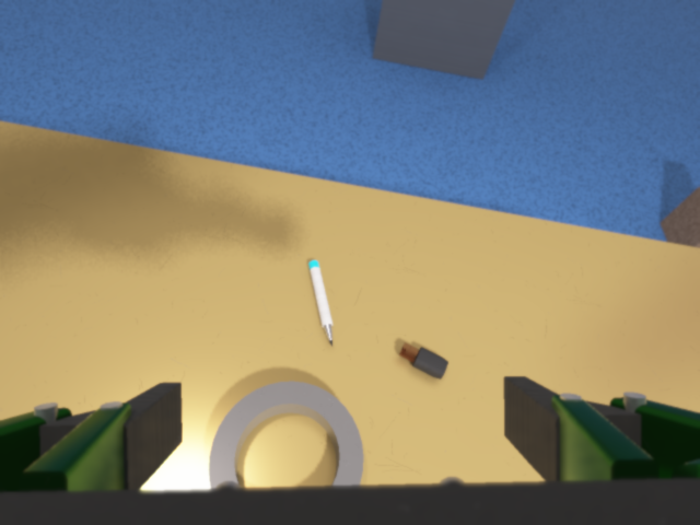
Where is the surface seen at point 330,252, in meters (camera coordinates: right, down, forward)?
(-0.020, -0.011, 0.460)

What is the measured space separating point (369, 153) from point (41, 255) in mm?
1337

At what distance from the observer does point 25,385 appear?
13.50 inches

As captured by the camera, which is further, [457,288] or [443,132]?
[443,132]

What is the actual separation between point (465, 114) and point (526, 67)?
60.9 centimetres

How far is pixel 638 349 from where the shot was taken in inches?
17.24

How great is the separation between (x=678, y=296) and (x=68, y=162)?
704mm

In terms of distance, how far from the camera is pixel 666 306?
0.476m

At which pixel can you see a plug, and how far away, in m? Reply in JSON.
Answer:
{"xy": [424, 360], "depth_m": 0.385}

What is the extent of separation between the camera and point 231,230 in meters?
0.460

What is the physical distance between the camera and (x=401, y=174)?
62.51 inches

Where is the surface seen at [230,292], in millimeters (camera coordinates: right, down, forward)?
(-115, 29, 416)

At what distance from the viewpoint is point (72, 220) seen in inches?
17.35

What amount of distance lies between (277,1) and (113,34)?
0.833 meters

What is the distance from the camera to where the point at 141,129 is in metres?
1.548

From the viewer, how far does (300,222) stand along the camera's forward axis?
0.478m

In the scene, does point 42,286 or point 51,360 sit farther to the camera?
point 42,286

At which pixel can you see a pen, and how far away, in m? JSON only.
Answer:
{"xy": [322, 299], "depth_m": 0.413}

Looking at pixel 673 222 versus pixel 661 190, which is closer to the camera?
pixel 673 222
